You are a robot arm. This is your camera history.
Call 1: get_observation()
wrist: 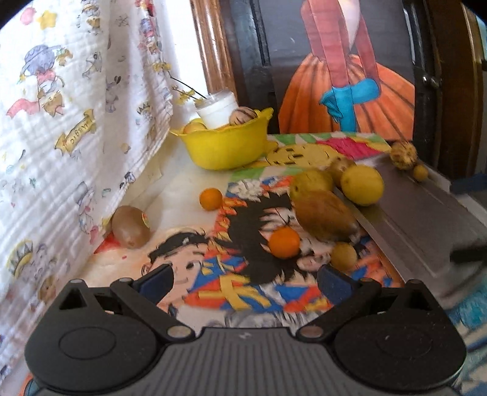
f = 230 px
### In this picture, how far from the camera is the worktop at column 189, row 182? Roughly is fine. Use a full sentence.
The camera sees the worktop at column 189, row 182 at a depth of 44 centimeters.

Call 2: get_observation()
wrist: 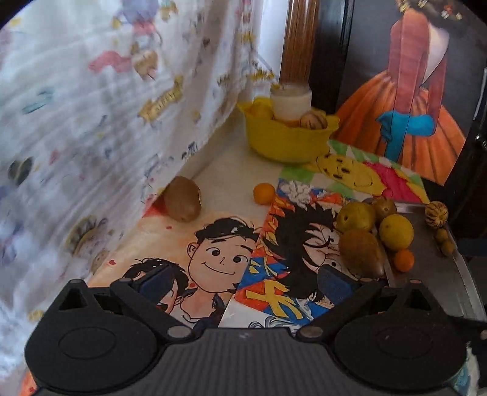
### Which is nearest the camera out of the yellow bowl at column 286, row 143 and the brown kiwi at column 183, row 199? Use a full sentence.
Looking at the yellow bowl at column 286, row 143 and the brown kiwi at column 183, row 199, the camera sits closer to the brown kiwi.

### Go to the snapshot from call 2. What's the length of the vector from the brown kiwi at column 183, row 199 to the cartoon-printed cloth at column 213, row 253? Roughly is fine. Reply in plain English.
Straight-line distance, the brown kiwi at column 183, row 199 to the cartoon-printed cloth at column 213, row 253: 8 centimeters.

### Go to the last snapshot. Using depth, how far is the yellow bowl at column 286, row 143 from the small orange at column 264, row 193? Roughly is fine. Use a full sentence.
The 3D distance between the yellow bowl at column 286, row 143 and the small orange at column 264, row 193 comes to 12 centimeters.

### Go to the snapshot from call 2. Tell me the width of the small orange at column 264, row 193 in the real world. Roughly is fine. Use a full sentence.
The width of the small orange at column 264, row 193 is 4 centimeters.

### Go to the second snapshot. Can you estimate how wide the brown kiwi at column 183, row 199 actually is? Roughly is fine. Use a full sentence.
The estimated width of the brown kiwi at column 183, row 199 is 5 centimeters.

